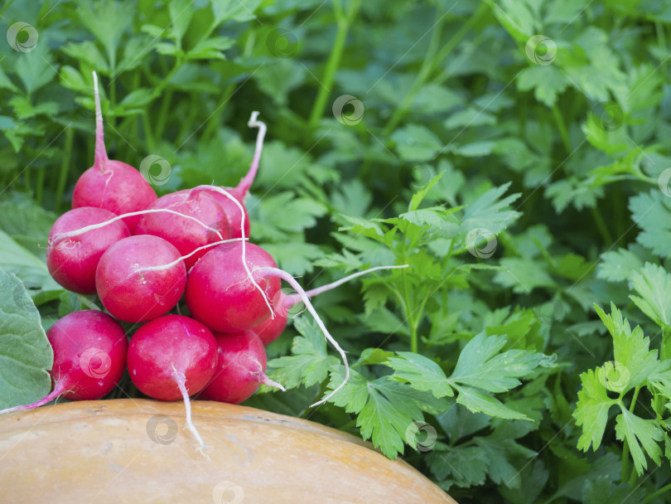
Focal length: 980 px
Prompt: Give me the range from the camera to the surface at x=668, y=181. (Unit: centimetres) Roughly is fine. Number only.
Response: 43

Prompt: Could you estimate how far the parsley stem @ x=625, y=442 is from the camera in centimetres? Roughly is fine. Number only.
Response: 33

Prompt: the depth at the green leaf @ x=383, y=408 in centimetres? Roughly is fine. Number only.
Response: 32

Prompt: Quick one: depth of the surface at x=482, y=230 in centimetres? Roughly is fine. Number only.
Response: 35

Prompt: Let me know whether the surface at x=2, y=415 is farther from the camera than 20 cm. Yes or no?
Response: Yes.

